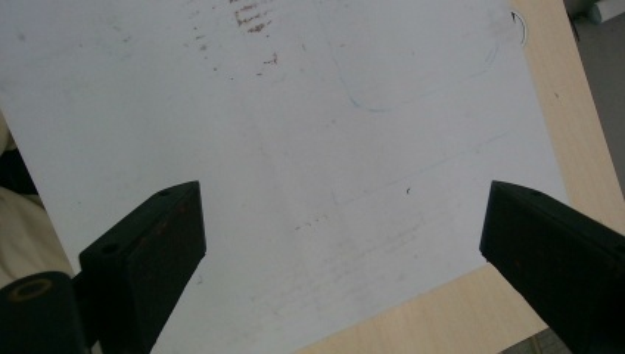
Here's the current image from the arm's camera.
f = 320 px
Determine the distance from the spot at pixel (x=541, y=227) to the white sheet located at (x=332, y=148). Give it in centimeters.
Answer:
25.7 centimeters
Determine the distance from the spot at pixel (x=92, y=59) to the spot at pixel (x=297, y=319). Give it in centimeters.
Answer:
31.7 centimeters
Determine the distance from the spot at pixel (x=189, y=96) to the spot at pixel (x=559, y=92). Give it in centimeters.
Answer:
41.6 centimeters
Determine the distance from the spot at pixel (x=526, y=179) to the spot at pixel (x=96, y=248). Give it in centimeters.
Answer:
41.6 centimeters
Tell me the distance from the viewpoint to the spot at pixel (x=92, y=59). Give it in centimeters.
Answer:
29.2 centimeters
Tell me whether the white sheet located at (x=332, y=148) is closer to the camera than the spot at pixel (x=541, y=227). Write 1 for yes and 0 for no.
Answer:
0
